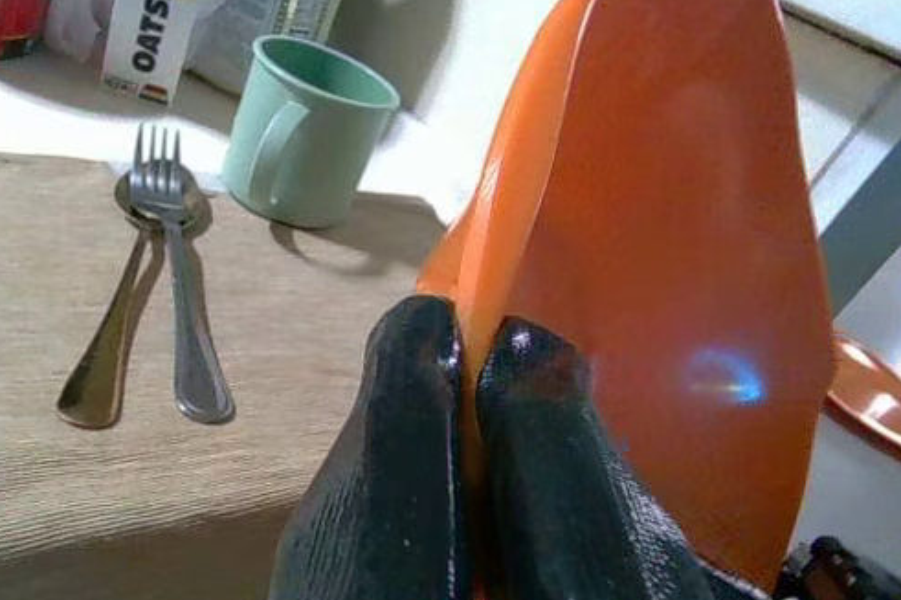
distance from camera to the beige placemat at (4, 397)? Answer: Approximately 9.6 inches
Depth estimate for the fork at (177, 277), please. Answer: Approximately 13.1 inches
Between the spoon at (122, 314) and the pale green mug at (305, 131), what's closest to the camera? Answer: The spoon
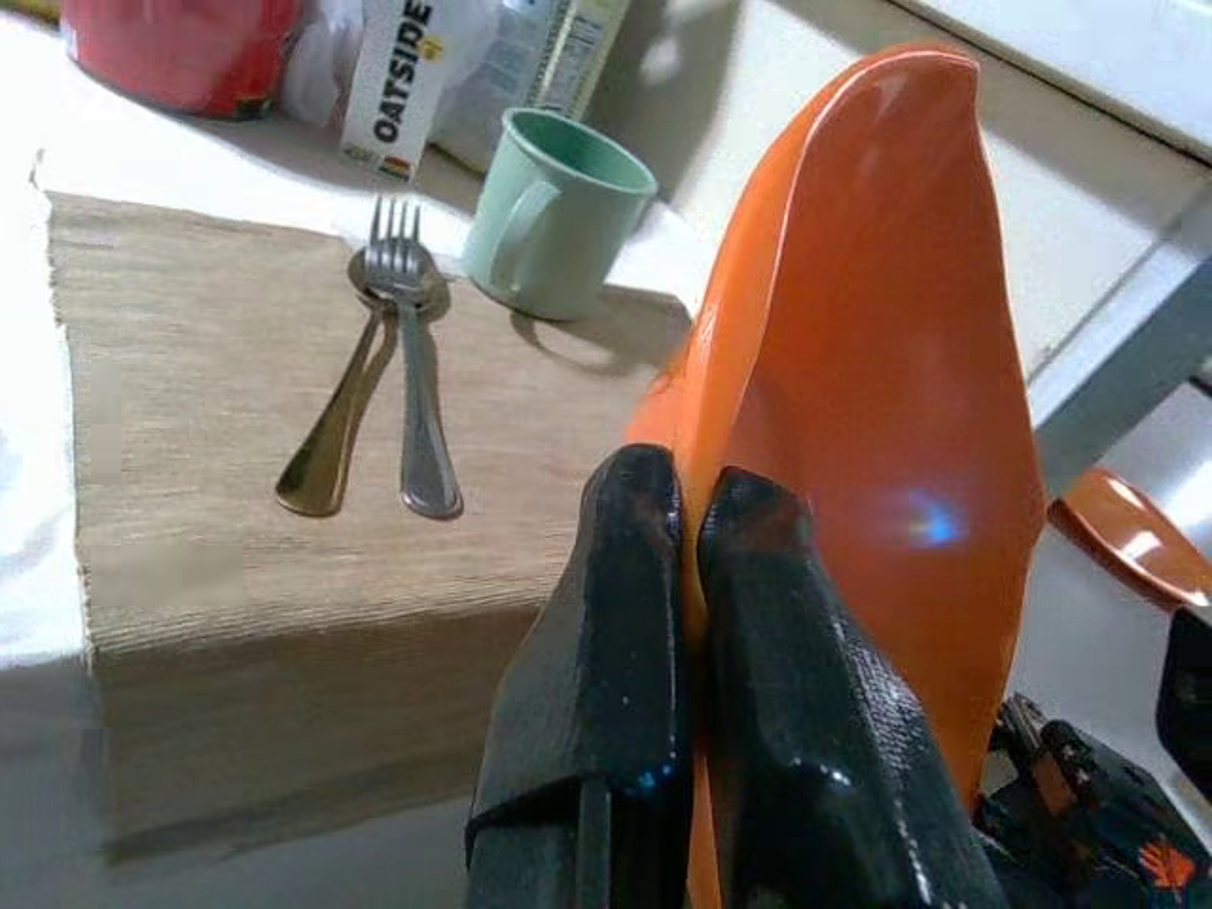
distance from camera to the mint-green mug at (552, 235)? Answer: Approximately 14.6 inches
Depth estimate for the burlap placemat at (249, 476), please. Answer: Approximately 9.6 inches
